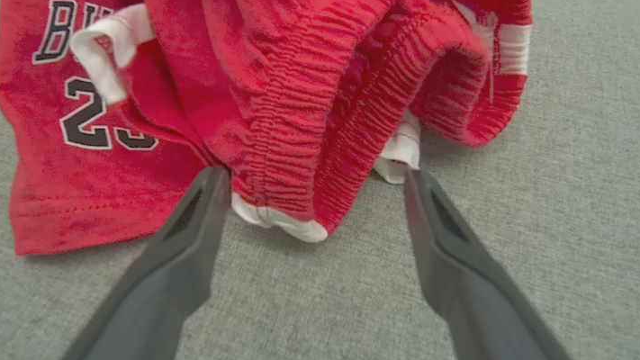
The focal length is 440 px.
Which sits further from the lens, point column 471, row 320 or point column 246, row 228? Point column 246, row 228.
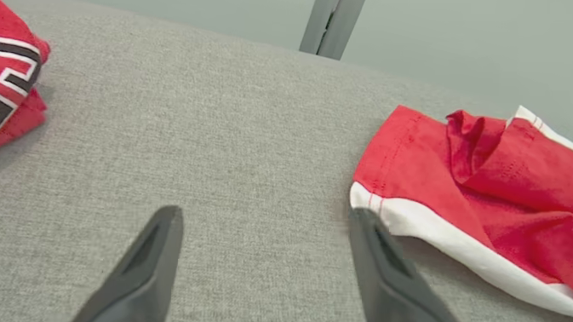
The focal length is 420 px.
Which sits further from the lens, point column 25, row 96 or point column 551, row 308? Point column 551, row 308.
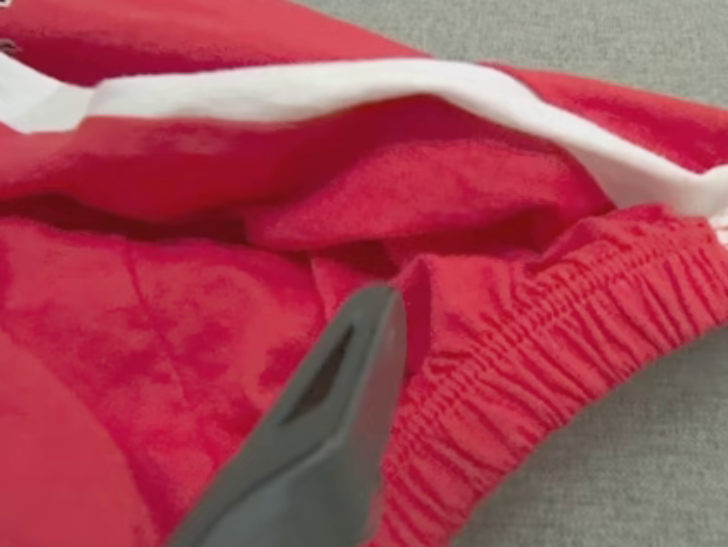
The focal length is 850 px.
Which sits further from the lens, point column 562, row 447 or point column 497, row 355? Point column 562, row 447.
